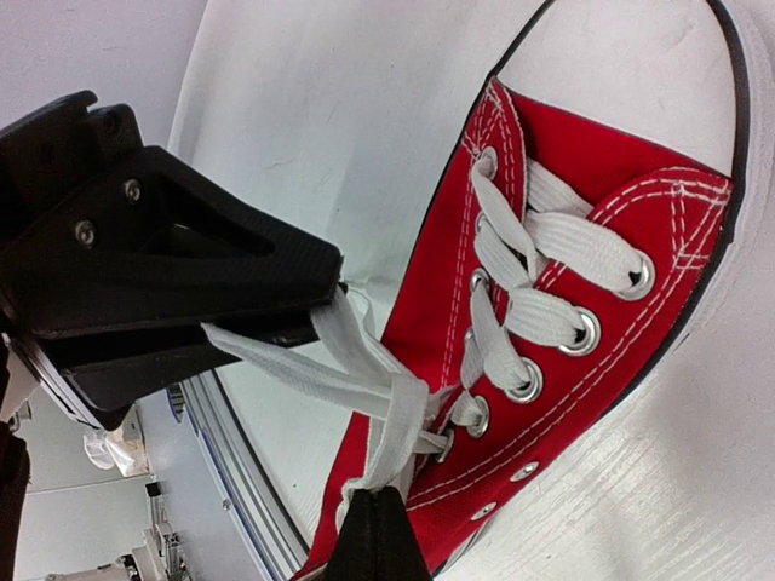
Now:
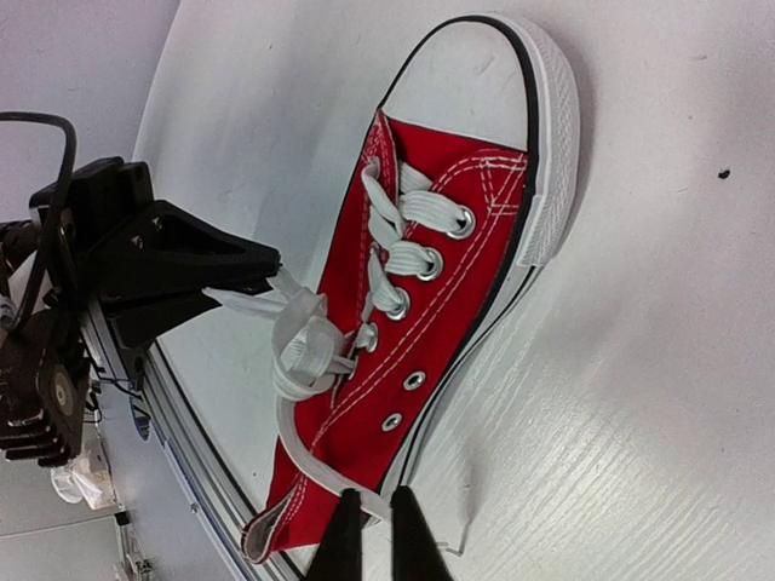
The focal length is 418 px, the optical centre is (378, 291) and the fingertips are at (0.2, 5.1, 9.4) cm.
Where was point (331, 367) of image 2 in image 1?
[415, 449]
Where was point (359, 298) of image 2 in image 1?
[450, 337]
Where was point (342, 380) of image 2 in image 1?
[427, 461]
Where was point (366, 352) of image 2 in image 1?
[467, 434]
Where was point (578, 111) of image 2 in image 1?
out of view
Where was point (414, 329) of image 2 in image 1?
[544, 420]
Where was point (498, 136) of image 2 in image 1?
[699, 149]
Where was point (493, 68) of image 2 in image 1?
[691, 41]
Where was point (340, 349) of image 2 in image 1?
[426, 419]
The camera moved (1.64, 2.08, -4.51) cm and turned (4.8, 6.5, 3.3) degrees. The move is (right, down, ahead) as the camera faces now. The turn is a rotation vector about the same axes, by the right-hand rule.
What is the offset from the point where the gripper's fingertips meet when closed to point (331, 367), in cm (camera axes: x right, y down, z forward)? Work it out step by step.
Same point in image 1: (415, 449)
Lens distortion: small
Without the rotation = (415, 449) rotated by (-4.8, -6.5, -3.3) degrees = (378, 488)
Parallax in y = 488 − 367 = 121 px
Pixels from centre = 488 − 291 = 197 px
Depth = (focal length × move down − pixels from centre × move ahead) / parallax = (418 × 2.08 − 197 × (-4.51)) / 121 = (869.44 − (-888.47)) / 121 = 1757.91 / 121 = 14.5 cm
Right of the camera = (x − centre x) × depth / focal length = (331 − 378) × 14.5 / 418 = -1.6 cm
Down from the camera = (y − centre y) × depth / focal length = (367 − 291) × 14.5 / 418 = 2.6 cm
From the fingertips = (right, down, depth) − fingertips = (-1.6, 2.6, 14.5) − (0.2, 5.1, 9.4) = (-1.8, -2.5, 5.1) cm
Between the fingers? no
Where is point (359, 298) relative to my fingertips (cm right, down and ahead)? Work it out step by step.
Same point in image 1: (450, 337)
Lens distortion: small
Without the rotation = (450, 337) rotated by (-4.8, -6.5, -3.3) degrees = (406, 369)
Parallax in y = 369 − 298 = 71 px
Pixels from centre = 369 − 291 = 78 px
Depth = (focal length × move down − pixels from centre × move ahead) / parallax = (418 × 2.08 − 78 × (-4.51)) / 71 = (869.44 − (-351.78)) / 71 = 1221.22 / 71 = 17.2 cm
Right of the camera = (x − centre x) × depth / focal length = (359 − 378) × 17.2 / 418 = -0.8 cm
Down from the camera = (y − centre y) × depth / focal length = (298 − 291) × 17.2 / 418 = 0.3 cm
From the fingertips = (right, down, depth) − fingertips = (-0.8, 0.3, 17.2) − (0.2, 5.1, 9.4) = (-1.0, -4.8, 7.8) cm
Between the fingers? no
